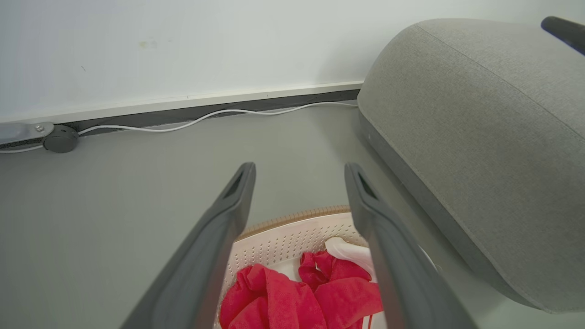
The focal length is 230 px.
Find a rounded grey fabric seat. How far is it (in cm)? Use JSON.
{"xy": [480, 137], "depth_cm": 34.5}
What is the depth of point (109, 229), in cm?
36.3
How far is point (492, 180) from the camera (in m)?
0.338
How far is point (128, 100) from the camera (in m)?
0.489
